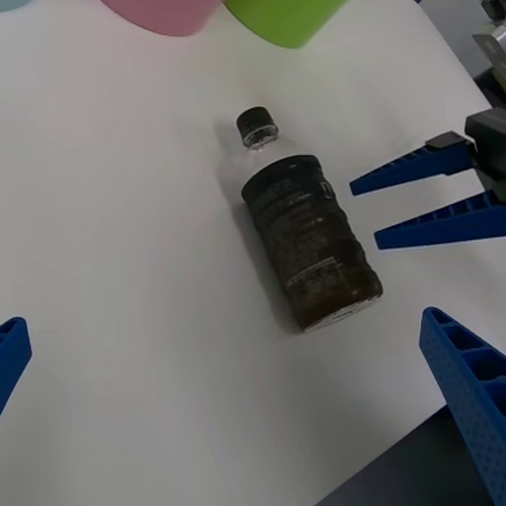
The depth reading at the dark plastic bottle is 37 centimeters.
